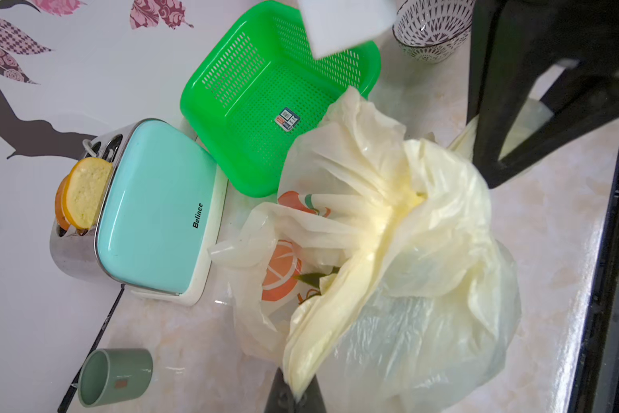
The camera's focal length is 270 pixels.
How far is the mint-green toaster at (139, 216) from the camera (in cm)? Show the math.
True span ≈ 23.8 cm
Opposite edges: (121, 282), (167, 123)
Span in pixels = √((167 - 121)² + (282 - 123)²) = 166 px
Distance from the camera = focal length × true span / span in pixels = 270 × 23.8 / 166 = 38.7 cm
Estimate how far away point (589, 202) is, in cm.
28.0
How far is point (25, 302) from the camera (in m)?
0.502
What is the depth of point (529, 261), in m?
0.287
